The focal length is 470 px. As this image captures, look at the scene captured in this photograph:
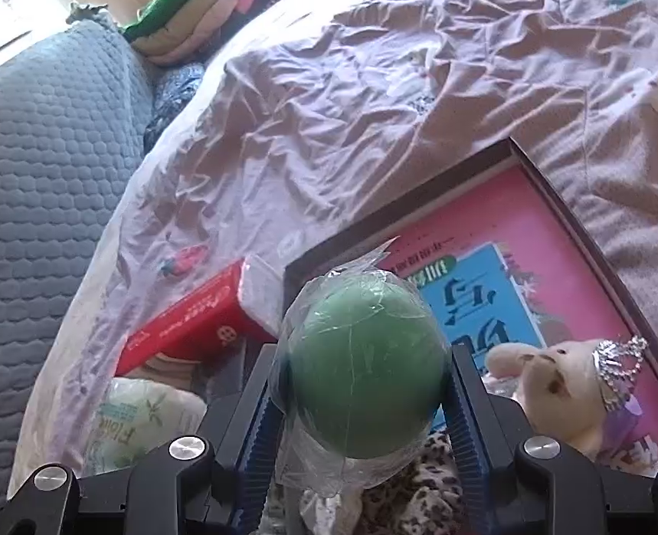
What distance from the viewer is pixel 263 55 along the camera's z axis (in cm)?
83.2

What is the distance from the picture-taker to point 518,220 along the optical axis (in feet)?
1.05

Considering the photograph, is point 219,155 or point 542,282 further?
point 219,155

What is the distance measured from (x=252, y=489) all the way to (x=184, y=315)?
0.33 meters

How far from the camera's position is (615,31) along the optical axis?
1.185 feet

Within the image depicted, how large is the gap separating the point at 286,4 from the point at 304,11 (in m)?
0.30

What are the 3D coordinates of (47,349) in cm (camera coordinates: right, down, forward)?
(-56.6, 17.0, 82.3)

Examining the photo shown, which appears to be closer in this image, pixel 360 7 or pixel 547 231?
pixel 547 231

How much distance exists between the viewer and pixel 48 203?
3.351 feet

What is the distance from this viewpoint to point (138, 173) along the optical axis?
1225mm

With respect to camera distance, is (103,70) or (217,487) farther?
(103,70)

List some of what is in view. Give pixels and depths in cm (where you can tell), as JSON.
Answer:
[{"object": "tray", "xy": [563, 217]}, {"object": "rabbit", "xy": [563, 385], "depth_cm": 16.7}]

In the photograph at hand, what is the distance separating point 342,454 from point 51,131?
53.95 inches

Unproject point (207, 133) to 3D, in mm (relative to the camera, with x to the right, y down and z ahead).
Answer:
(-215, -230, 789)

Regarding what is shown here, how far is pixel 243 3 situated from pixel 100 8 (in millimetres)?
652

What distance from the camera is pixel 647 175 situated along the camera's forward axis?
0.25m

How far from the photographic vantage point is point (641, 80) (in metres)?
0.31

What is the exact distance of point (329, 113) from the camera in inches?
25.59
